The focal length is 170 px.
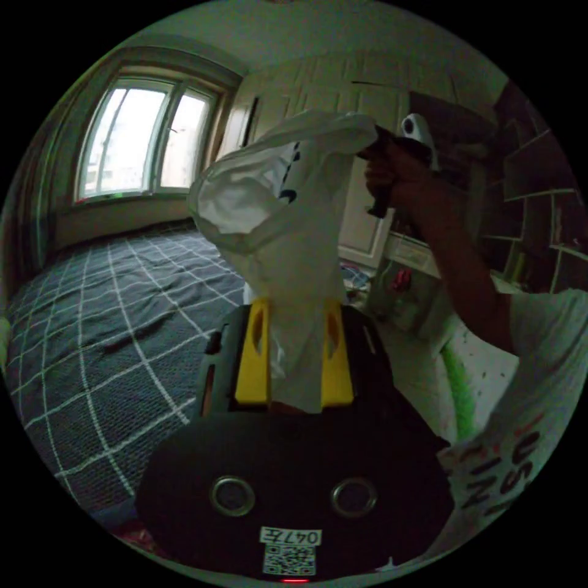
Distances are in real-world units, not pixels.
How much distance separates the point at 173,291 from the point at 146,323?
0.286m

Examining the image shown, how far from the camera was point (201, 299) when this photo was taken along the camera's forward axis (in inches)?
30.96

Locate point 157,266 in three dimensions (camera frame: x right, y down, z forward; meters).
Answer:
(-0.984, -0.250, 0.975)

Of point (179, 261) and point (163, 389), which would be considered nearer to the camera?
point (163, 389)

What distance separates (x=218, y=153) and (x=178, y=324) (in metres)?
2.732

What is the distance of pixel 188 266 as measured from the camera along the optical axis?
1.065m

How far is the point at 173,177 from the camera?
1.748 metres

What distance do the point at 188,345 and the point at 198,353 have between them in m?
0.055

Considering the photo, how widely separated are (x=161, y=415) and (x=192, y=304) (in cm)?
54.1

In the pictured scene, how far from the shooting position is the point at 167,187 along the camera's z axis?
170.5 cm

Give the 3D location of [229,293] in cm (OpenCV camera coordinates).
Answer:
(-36.5, -4.3, 90.5)

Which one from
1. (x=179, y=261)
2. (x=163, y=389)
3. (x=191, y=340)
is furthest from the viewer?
(x=179, y=261)

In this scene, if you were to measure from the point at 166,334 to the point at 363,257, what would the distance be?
5.821 feet

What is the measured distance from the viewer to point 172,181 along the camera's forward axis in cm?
177.6

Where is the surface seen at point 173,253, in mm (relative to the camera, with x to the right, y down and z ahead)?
(-1041, -408, 1212)

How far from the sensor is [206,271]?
1.064 meters

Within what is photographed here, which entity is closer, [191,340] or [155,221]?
[191,340]

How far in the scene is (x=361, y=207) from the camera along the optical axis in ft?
5.020

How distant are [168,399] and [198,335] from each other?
0.926 ft

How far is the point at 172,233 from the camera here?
1.700 meters

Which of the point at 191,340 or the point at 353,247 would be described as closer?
the point at 191,340

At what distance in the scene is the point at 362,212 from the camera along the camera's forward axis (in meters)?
1.551

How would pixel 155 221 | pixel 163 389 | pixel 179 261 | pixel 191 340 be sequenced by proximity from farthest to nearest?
1. pixel 155 221
2. pixel 179 261
3. pixel 191 340
4. pixel 163 389
